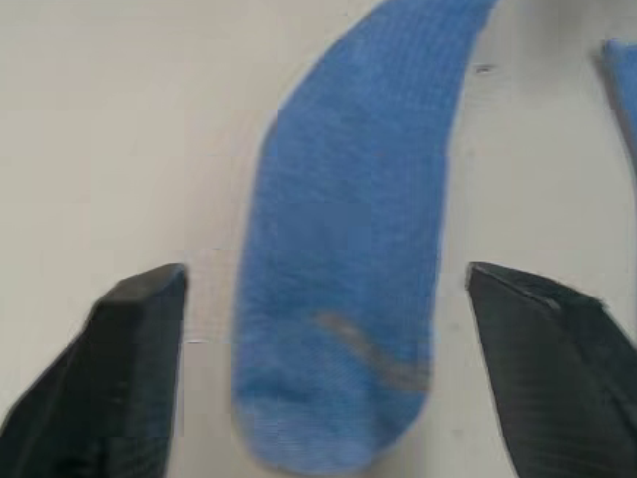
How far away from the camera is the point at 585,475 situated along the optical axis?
0.067m

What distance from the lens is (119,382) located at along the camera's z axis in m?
0.064

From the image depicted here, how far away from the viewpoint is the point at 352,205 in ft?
0.597

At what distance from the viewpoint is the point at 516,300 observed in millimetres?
83

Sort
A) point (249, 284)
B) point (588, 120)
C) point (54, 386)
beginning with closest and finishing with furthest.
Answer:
point (54, 386), point (249, 284), point (588, 120)

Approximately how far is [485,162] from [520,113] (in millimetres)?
28

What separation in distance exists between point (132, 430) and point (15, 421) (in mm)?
12

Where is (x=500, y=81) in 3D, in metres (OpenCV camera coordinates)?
(0.068, -0.059, 0.219)

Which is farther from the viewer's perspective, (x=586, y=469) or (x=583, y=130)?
(x=583, y=130)

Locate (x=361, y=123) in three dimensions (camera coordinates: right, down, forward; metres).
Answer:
(0.015, -0.040, 0.198)

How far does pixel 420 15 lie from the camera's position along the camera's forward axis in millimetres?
220

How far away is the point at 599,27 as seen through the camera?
235 mm

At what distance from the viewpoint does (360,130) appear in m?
0.196

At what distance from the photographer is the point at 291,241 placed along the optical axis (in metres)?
0.173

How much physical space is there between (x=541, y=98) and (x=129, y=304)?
0.186m

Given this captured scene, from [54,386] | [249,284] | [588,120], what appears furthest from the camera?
[588,120]

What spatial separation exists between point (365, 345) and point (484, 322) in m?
0.065

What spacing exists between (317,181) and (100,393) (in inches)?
5.09

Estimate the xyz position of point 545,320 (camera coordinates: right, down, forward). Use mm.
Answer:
(29, 10, 75)

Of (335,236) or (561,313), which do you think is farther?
(335,236)

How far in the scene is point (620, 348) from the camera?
69mm

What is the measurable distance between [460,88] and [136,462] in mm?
184
